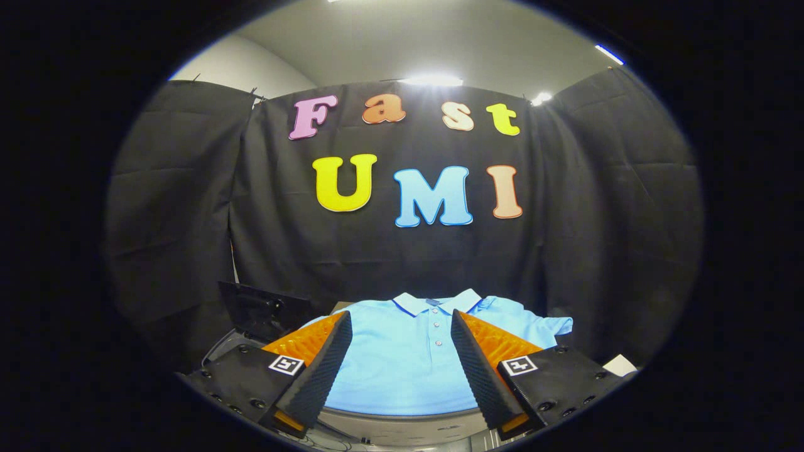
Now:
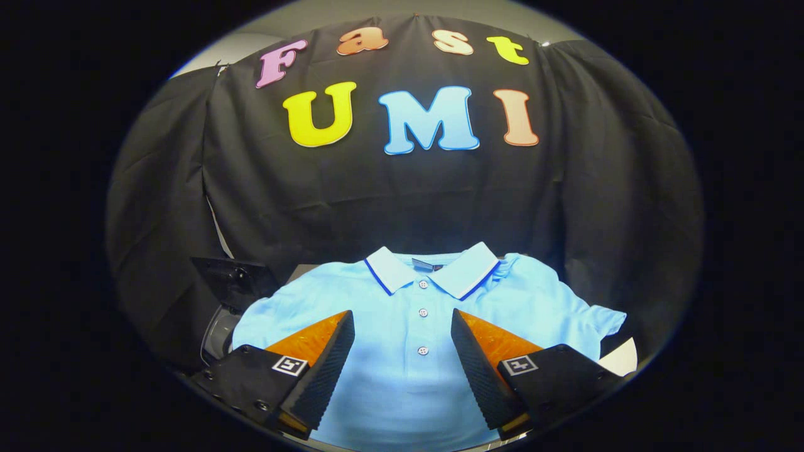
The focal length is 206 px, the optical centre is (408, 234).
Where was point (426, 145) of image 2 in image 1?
[429, 221]
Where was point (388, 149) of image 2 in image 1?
[398, 222]
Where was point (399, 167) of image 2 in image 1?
[406, 238]
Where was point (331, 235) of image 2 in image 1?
[340, 290]
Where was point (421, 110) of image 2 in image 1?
[428, 189]
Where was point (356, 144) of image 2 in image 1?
[372, 213]
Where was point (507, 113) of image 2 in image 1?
[496, 189]
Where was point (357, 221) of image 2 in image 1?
[366, 280]
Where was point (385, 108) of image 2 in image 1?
[398, 184]
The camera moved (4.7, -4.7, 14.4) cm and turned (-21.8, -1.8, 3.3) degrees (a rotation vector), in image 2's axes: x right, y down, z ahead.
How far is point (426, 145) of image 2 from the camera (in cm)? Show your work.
Same point in image 1: (429, 221)
Lens distortion: too large to triangulate
Depth ≈ 70.2 cm
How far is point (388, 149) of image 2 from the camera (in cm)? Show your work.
Same point in image 1: (398, 222)
Lens distortion: too large to triangulate
Depth ≈ 72.4 cm
